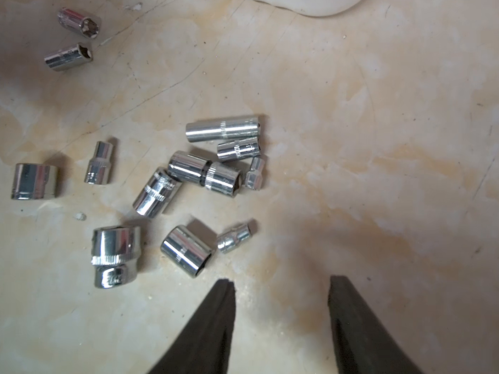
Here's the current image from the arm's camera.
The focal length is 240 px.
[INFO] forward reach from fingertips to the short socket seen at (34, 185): 2.4 in
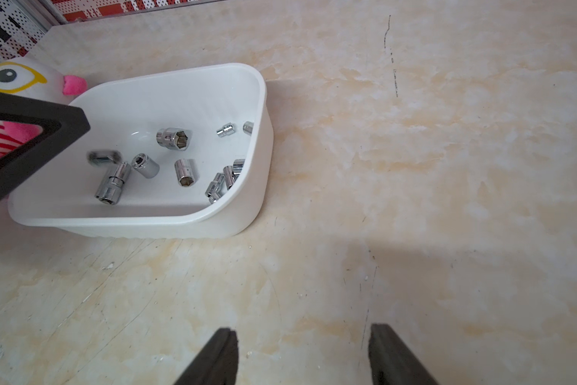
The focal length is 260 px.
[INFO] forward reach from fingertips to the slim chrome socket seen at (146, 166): 8.5 in
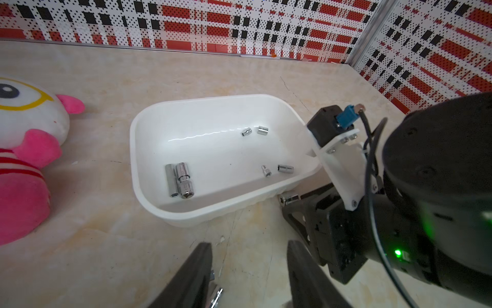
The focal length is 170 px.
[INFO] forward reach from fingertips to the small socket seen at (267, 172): 7.0 in
